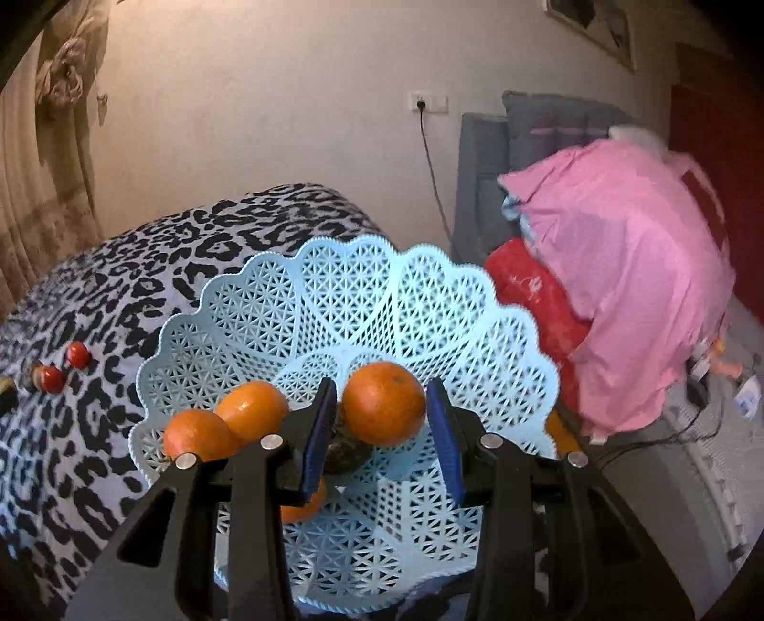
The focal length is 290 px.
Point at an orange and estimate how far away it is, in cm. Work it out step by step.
Location: (383, 400)
Endpoints: (343, 404), (425, 404)
Size in the image = 425 - 343 = 82 px
Real size: about 3.3 cm
Depth = focal length * real size / size in the image = 290 * 3.3 / 82 = 11.7 cm
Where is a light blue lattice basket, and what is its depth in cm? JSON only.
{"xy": [333, 309], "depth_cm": 21.4}
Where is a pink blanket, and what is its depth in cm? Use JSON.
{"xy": [619, 229], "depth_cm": 58.0}
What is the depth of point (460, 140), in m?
1.136
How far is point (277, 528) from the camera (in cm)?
4.9
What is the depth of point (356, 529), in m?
0.107
